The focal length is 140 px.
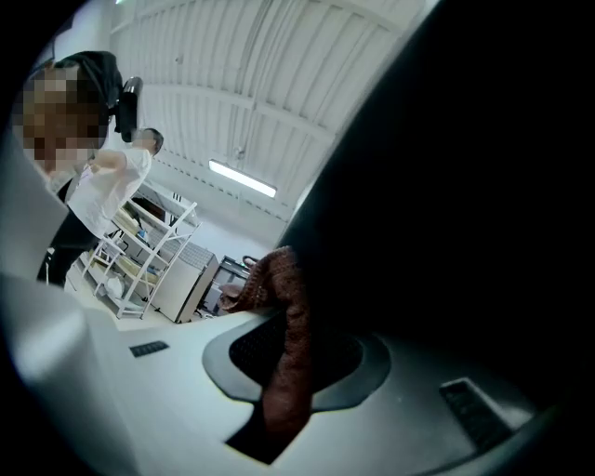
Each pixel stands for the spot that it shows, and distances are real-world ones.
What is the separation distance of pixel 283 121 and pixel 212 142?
142.2 cm

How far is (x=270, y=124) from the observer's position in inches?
62.50

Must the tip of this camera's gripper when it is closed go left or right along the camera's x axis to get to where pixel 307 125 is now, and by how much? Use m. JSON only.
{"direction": "right", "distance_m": 0.121}

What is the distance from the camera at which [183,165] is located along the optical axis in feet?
8.277

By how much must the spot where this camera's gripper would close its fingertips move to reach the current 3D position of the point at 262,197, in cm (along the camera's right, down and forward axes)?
(-70.7, -83.1, 264.0)

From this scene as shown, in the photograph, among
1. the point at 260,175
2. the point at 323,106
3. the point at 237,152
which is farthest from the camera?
the point at 260,175

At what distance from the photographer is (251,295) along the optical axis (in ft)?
0.325

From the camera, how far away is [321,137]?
150.3cm

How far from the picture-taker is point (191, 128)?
5.899 ft

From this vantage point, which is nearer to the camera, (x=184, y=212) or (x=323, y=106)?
(x=323, y=106)

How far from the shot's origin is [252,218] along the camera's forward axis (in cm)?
306.3

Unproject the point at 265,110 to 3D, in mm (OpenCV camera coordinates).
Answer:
(-407, -1579, 1390)

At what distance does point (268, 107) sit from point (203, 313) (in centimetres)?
633.0

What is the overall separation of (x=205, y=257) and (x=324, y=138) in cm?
337.6

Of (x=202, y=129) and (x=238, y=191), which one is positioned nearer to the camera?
(x=202, y=129)

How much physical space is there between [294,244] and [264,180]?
257.6 centimetres

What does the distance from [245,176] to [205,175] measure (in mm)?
1537

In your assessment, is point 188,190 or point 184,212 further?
point 188,190

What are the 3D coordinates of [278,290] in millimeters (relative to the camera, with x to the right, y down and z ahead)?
(-14, 39, 95)

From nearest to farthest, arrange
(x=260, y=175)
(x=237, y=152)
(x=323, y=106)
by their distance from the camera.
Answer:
(x=323, y=106)
(x=237, y=152)
(x=260, y=175)

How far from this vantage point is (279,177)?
88.81 inches

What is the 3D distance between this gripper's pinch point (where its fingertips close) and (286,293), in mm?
18

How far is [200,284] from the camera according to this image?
286.4 centimetres

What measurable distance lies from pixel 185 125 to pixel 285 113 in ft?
6.626

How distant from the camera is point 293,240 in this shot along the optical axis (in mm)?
98

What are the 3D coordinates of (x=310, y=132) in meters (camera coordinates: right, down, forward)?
(0.151, -1.279, 1.503)
